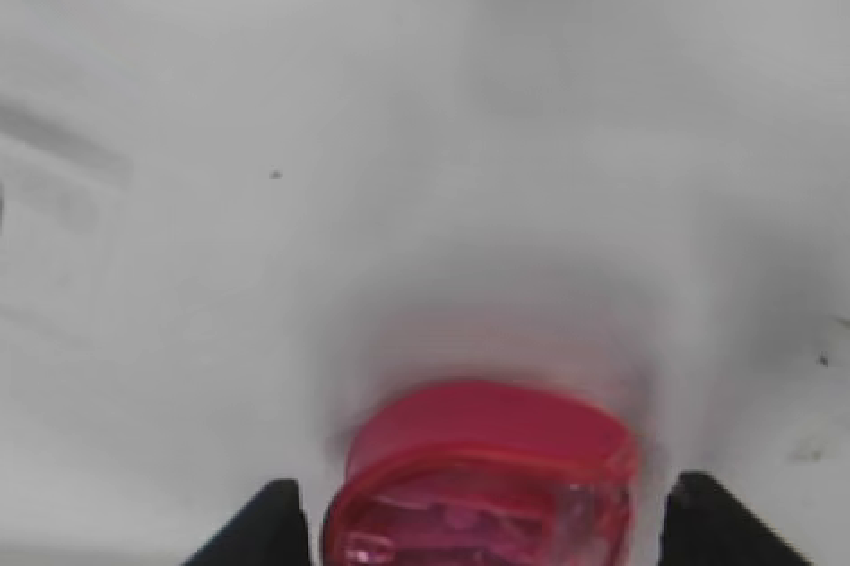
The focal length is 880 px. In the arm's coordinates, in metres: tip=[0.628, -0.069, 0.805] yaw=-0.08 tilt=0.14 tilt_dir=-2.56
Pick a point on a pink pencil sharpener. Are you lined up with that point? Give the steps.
Pink pencil sharpener: at (481, 529)
Spot straight below the gripper: (479, 501)
Gap right in the picture: about 0.001 m
Gap up in the picture: about 0.000 m
Picture right, in the arm's axes = (cos(yaw), sin(yaw)) = (cos(-0.08), sin(-0.08)) = (0.997, -0.080)
Picture up, in the arm's axes = (-sin(yaw), cos(yaw)) = (0.080, 0.997)
Move = gap right * picture right + gap up * picture up = 0.001 * (0.997, -0.080) + 0.000 * (0.080, 0.997) = (0.001, 0.000) m
New position = tip + move = (0.628, -0.069) + (0.001, 0.000) = (0.629, -0.069) m
Length of the move = sqrt(0.001^2 + 0.000^2) = 0.001 m
Lined up (within 0.02 m)? 0.001 < 0.02, so yes
